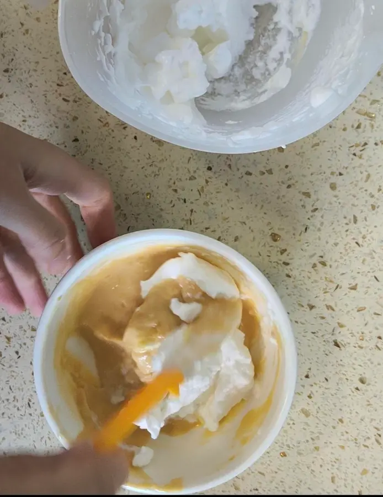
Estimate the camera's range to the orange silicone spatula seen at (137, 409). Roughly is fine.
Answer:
around 39cm
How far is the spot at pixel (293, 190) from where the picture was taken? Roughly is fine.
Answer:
around 41cm
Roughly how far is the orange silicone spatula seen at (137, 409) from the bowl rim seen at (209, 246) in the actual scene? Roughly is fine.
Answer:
around 11cm
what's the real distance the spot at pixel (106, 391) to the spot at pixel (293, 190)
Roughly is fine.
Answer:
around 17cm
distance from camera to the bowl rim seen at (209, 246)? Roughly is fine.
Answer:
around 38cm
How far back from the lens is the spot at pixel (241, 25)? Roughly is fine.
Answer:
around 42cm
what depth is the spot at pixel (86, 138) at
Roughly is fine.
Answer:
around 42cm
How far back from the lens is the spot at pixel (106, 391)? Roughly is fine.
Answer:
around 41cm
